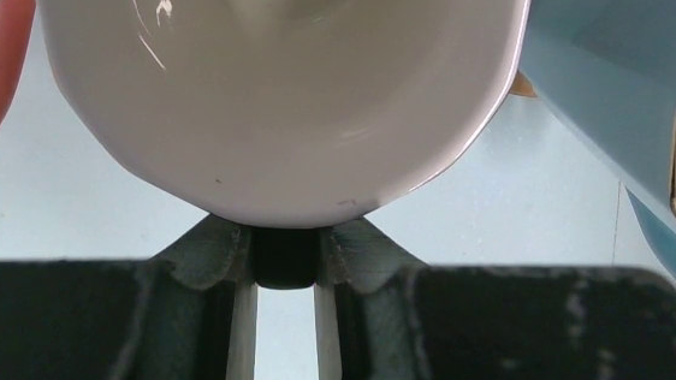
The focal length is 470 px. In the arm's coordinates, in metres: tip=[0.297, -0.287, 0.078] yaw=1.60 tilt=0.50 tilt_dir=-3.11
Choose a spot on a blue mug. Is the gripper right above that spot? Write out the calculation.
Blue mug: at (599, 42)
Spot straight below the gripper: (291, 108)
Offset right in the picture: about 0.078 m
Offset up in the picture: about 0.047 m
Picture right, in the arm's axes = (cos(yaw), sin(yaw)) = (cos(1.60), sin(1.60)) = (-0.029, 1.000)
Picture up, in the arm's axes = (-sin(yaw), cos(yaw)) = (-1.000, -0.029)
Move = offset right * picture right + offset up * picture up = 0.078 * (-0.029, 1.000) + 0.047 * (-1.000, -0.029) = (-0.049, 0.077) m
Goal = tip + move = (0.297, -0.287) + (-0.049, 0.077) = (0.248, -0.210) m
Distance to move = sqrt((-0.049)^2 + 0.077^2) = 0.091 m
Lined up (within 0.02 m)? 0.091 >= 0.02, so no
